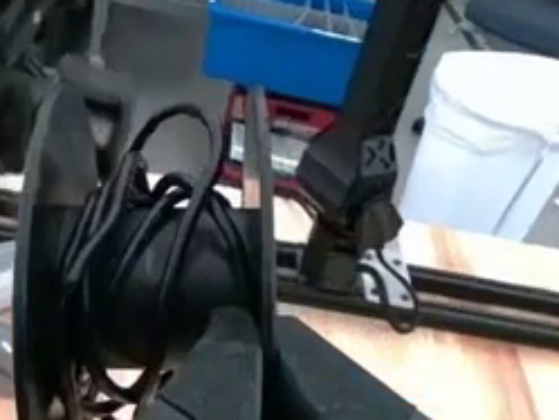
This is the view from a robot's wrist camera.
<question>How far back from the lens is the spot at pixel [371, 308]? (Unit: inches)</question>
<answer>27.8 in</answer>
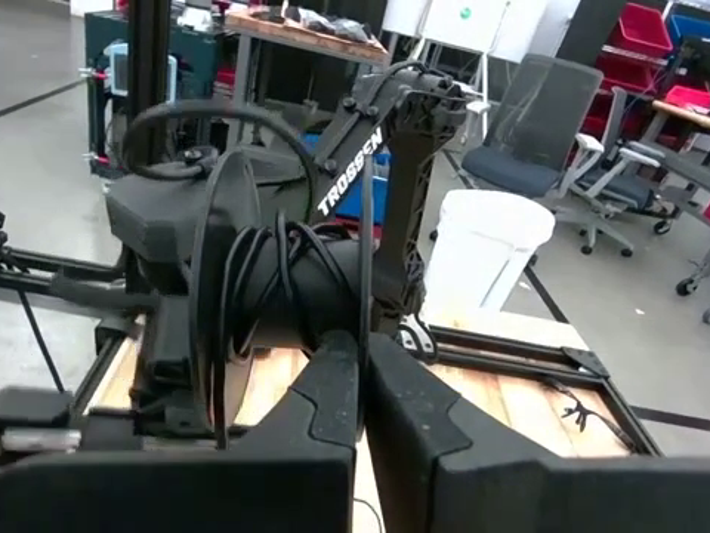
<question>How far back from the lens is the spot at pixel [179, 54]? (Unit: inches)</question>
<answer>86.5 in</answer>
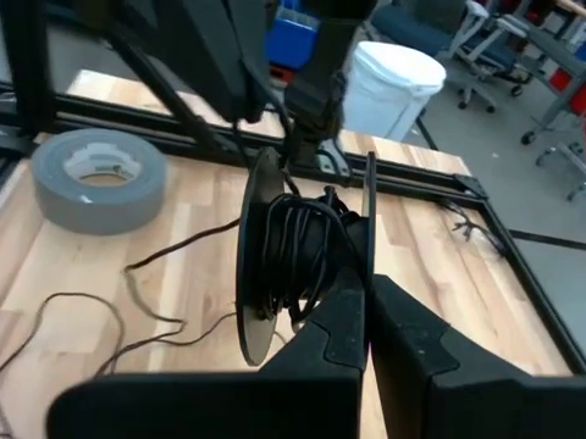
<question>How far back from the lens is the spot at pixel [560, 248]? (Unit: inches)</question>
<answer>86.8 in</answer>
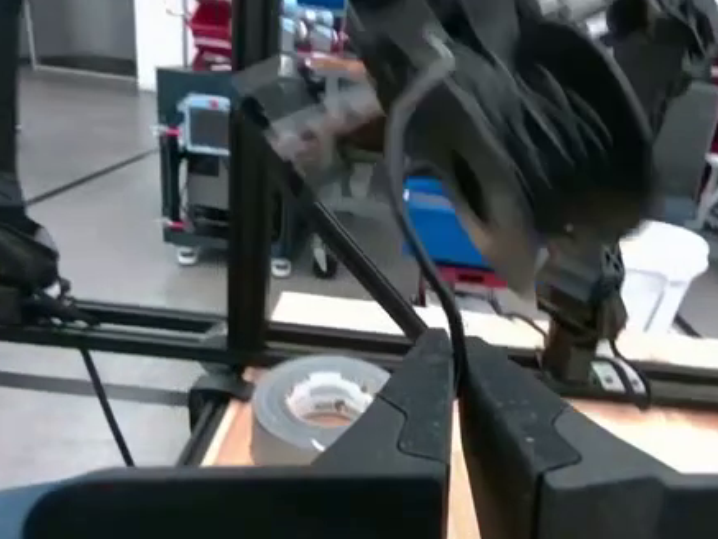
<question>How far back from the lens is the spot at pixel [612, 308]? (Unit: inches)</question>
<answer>21.2 in</answer>
